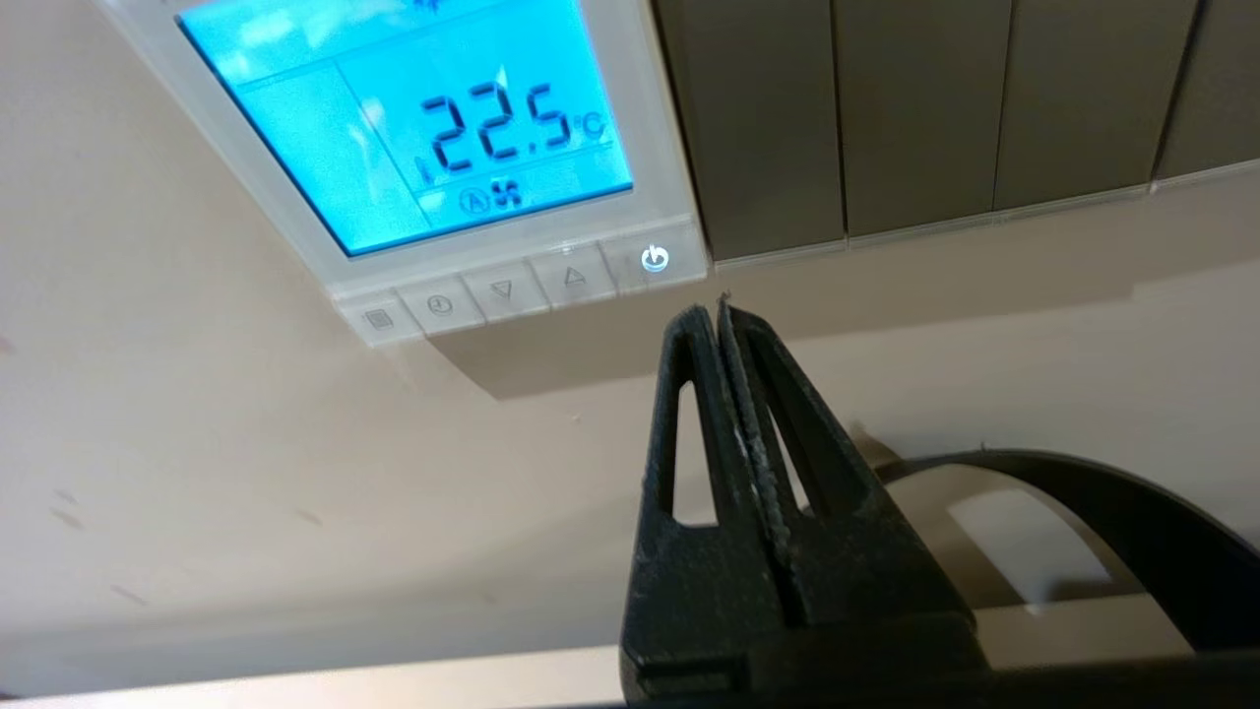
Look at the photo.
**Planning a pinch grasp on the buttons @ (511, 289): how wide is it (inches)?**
0.6 inches.

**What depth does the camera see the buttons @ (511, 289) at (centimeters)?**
14.0 centimeters.

